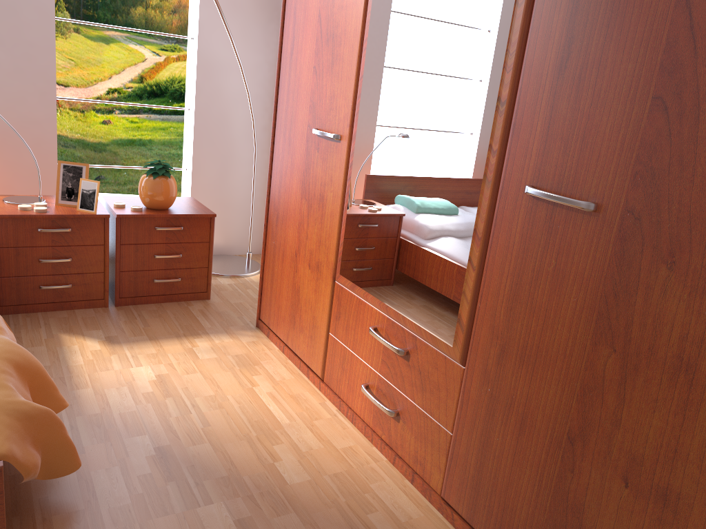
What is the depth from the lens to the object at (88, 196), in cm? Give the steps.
Opposite edges: (90, 179), (86, 212)
Real size across the line of sight ≈ 13.7 cm
Apparent size = √((90 - 86)² + (212 - 179)²) = 33 px
Focal length ≈ 610 px
Depth = focal length · real size / apparent size = 610 · 13.7 / 33 = 253.2 cm
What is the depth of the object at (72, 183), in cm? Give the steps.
Opposite edges: (72, 162), (72, 206)
Real size across the line of sight ≈ 19.0 cm
Apparent size = 206 - 162 = 44 px
Depth = focal length · real size / apparent size = 610 · 19.0 / 44 = 263.4 cm
